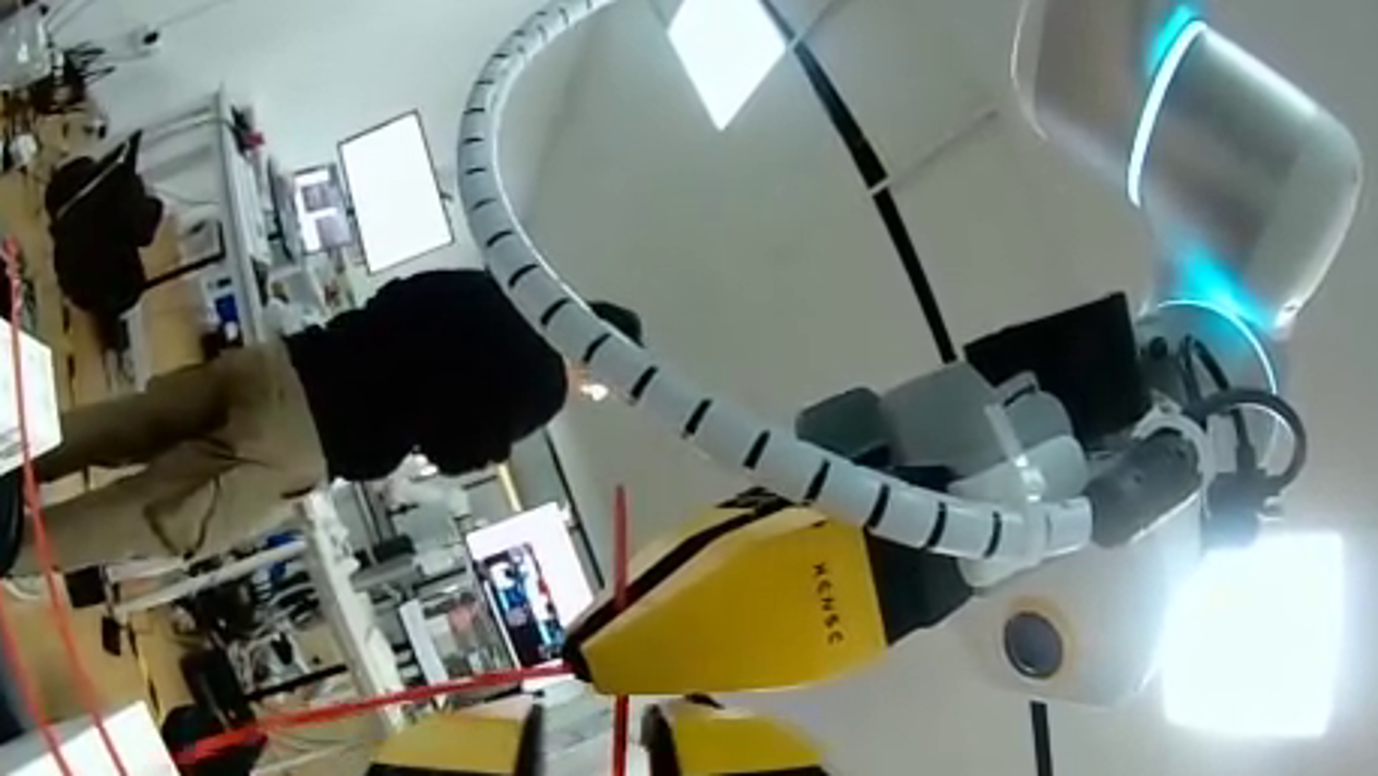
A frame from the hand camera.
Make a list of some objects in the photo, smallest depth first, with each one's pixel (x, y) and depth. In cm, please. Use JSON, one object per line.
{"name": "computer monitor", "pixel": [534, 578], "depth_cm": 214.7}
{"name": "computer monitor", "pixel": [314, 200], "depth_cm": 219.3}
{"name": "computer monitor", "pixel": [392, 184], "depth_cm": 225.9}

